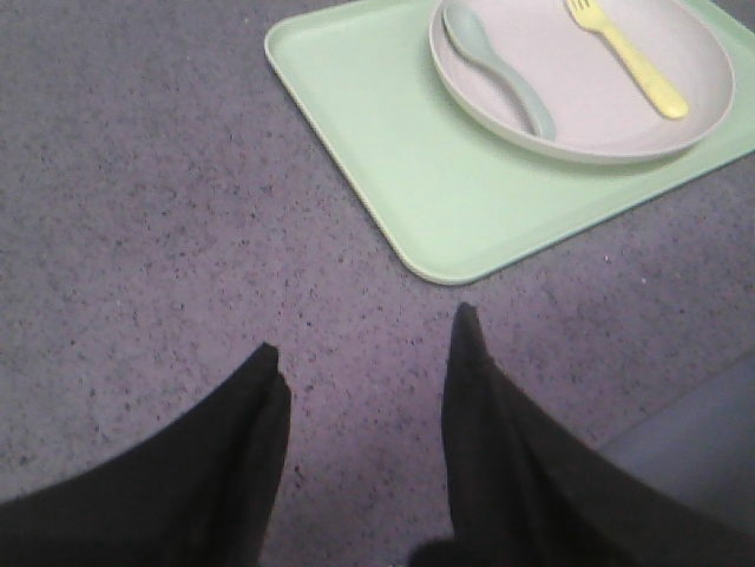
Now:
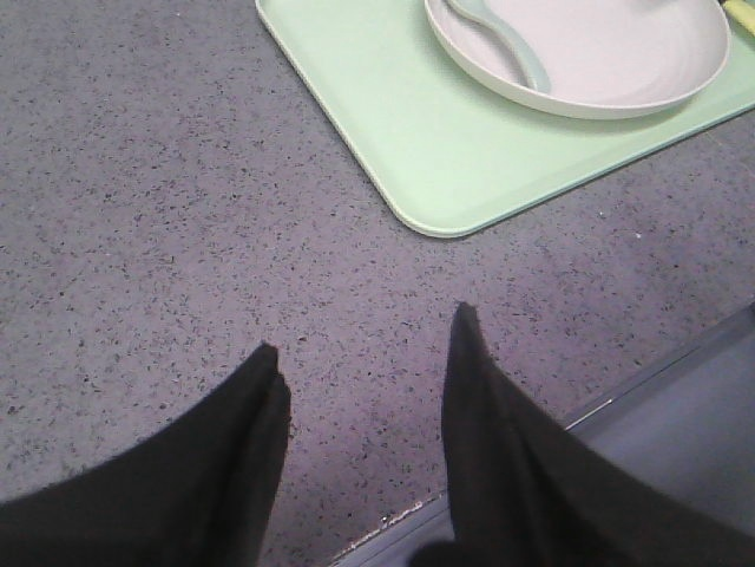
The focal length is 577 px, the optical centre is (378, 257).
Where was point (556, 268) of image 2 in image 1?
[562, 314]
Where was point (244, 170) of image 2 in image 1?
[253, 216]
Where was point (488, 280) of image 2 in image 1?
[495, 327]
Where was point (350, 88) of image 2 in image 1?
[357, 131]
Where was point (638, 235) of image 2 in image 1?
[644, 280]
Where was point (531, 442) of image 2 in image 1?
on the gripper
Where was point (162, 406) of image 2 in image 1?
hidden
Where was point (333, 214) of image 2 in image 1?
[340, 260]
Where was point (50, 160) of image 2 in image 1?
[62, 206]
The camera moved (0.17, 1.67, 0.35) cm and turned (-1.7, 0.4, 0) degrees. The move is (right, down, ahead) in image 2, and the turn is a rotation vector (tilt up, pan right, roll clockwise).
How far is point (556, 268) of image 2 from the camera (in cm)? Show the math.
In image 1: (562, 314)
Lens distortion: small
Corrected for the turn = (562, 314) rotated by (1.7, -0.4, 0) degrees = (557, 297)
Disparity in y = 297 − 268 = 29 px
Pixels from centre = 297 − 257 = 40 px
Depth = (focal length × move down − pixels from centre × move ahead) ÷ disparity = (577 × 1.67 − 40 × 0.35) ÷ 29 = (963.59 − 14) ÷ 29 = 949.59 ÷ 29 = 32.7 cm
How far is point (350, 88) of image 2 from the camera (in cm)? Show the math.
In image 1: (357, 131)
Lens distortion: small
Corrected for the turn = (357, 131) rotated by (1.7, -0.4, 0) degrees = (353, 113)
Disparity in y = 113 − 88 = 25 px
Pixels from centre = 113 − 257 = -144 px
Depth = (focal length × move down − pixels from centre × move ahead) ÷ disparity = (577 × 1.67 − (-144) × 0.35) ÷ 25 = (963.59 − (-50.4)) ÷ 25 = 1013.99 ÷ 25 = 40.6 cm
